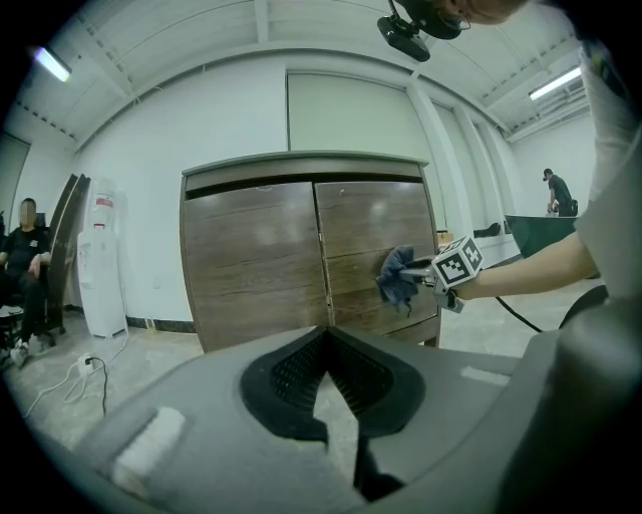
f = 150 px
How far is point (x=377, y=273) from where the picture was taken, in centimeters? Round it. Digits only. 39
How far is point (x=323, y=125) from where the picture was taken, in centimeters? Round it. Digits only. 111
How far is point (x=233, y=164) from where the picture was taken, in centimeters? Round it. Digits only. 33
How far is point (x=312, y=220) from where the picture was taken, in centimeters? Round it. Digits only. 37
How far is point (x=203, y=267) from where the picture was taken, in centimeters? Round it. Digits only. 33
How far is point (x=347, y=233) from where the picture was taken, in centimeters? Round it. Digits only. 38
